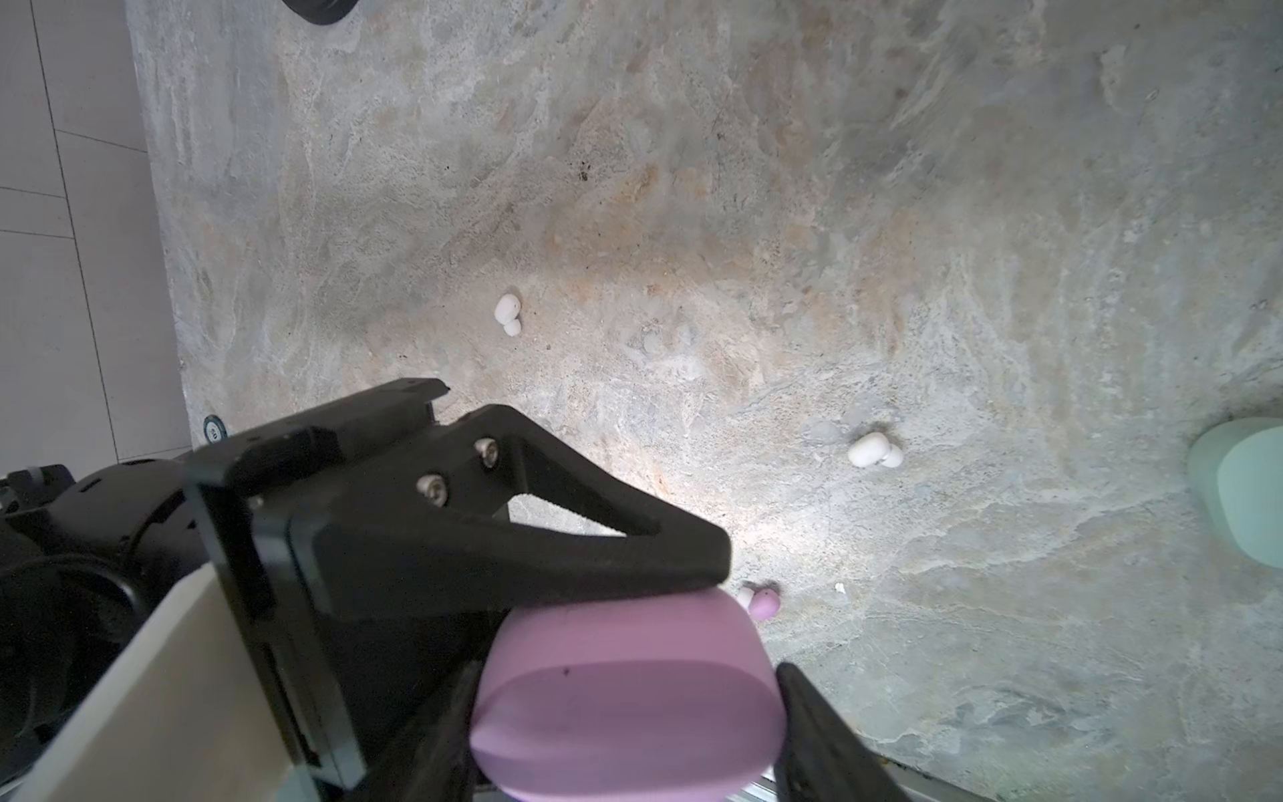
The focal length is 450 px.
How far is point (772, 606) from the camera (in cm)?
29.3
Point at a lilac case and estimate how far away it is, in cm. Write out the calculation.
Location: (611, 666)
Edge pixels: (477, 695), (780, 695)
Span in the image = 780 − 477 = 303 px
True span ≈ 5.4 cm
Depth = focal length × true span ÷ span in the image = 450 × 5.4 ÷ 303 = 8.0 cm
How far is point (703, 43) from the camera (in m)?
0.254
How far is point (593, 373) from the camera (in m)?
0.322
